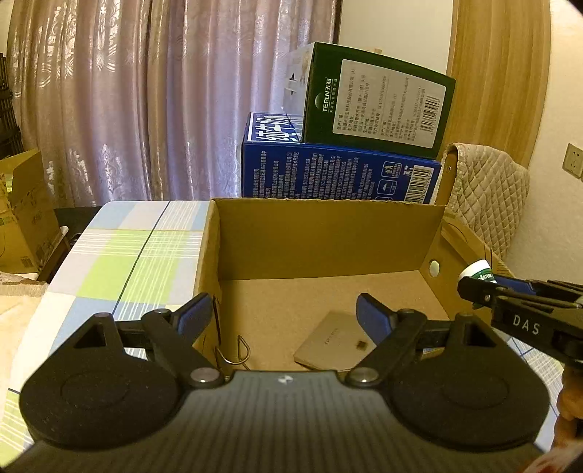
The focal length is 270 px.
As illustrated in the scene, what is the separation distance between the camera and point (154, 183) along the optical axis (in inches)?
51.27

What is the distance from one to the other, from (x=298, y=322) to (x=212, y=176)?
46.75 inches

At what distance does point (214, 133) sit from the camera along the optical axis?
49.09 inches

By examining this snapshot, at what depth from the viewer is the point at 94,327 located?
74mm

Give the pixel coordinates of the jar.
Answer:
(477,271)

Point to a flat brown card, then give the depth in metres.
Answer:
(332, 340), 0.304 metres

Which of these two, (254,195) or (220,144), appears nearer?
(254,195)

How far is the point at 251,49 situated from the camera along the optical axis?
104.4cm

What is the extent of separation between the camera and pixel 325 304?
0.357 metres

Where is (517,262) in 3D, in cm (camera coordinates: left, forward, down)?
(-84.6, 71.8, 11.6)

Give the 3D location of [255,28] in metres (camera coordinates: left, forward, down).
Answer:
(0.137, 0.990, -0.932)

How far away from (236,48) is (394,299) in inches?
47.70

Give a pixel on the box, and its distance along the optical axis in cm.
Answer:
[328,233], 35.0 cm

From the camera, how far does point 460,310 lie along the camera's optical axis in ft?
1.044

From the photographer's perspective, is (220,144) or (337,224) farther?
(220,144)

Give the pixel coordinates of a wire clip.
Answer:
(237, 351)

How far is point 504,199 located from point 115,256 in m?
0.976

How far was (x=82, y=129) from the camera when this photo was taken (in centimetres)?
106.3

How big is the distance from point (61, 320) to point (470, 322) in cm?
42.5

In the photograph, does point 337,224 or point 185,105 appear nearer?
point 337,224

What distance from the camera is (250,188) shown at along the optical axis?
1.113ft
